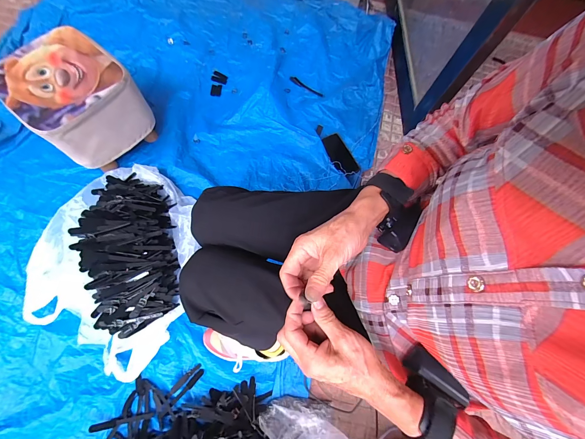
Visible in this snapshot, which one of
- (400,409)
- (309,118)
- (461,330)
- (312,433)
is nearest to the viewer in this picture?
(461,330)

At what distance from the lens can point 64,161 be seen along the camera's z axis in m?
0.865

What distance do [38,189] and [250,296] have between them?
2.913 ft

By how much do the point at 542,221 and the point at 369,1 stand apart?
137.0 cm

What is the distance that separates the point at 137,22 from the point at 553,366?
55.43 inches

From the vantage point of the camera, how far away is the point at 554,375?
0.507 ft

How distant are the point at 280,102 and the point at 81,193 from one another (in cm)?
69.1

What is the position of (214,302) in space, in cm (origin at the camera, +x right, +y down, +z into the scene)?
(-11.4, 12.1, 39.3)

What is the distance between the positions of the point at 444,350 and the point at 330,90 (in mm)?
966

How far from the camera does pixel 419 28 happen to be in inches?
44.61

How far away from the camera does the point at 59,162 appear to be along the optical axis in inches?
34.08

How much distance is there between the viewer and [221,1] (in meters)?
1.095

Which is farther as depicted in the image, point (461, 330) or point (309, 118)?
point (309, 118)

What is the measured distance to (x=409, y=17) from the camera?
1135 mm

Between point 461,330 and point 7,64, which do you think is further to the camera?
point 7,64

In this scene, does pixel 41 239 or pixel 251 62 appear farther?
pixel 251 62

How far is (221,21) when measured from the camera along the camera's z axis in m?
1.069

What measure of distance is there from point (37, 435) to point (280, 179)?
2.984 ft

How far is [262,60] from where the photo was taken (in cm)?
101.2

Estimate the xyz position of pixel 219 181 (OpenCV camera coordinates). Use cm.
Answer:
(-23.8, -12.5, 87.1)

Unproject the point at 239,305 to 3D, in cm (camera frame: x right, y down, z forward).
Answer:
(-7.7, 12.5, 39.1)

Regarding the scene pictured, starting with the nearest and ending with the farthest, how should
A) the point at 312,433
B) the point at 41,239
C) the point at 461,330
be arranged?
1. the point at 461,330
2. the point at 312,433
3. the point at 41,239

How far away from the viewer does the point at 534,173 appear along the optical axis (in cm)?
18.7
